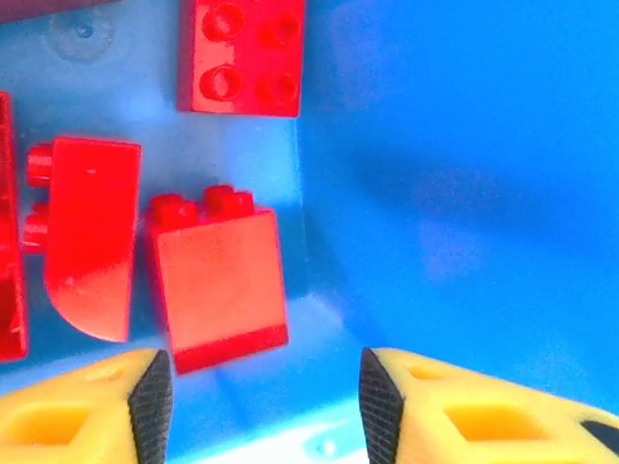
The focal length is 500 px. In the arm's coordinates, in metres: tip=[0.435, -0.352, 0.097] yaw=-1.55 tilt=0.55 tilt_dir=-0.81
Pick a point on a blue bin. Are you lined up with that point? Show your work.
Blue bin: at (463, 184)
Where the gripper would land: (211, 319)
Offset right in the image ≈ 0.043 m
Offset up in the image ≈ 0.035 m
Image right, in the arm's axes = (cos(yaw), sin(yaw)) = (cos(-1.55), sin(-1.55)) = (0.021, -1.000)
Image up, in the arm's axes = (-sin(yaw), cos(yaw)) = (1.000, 0.021)
Move = offset right × image right + offset up × image up = 0.043 × (0.021, -1.000) + 0.035 × (1.000, 0.021) = (0.036, -0.042) m
New position = tip + move = (0.435, -0.352) + (0.036, -0.042) = (0.471, -0.394) m
Length of the move = √(0.036² + (-0.042)²) = 0.055 m
Lined up (within 0.02 m)? 0.055 ≥ 0.02, so no
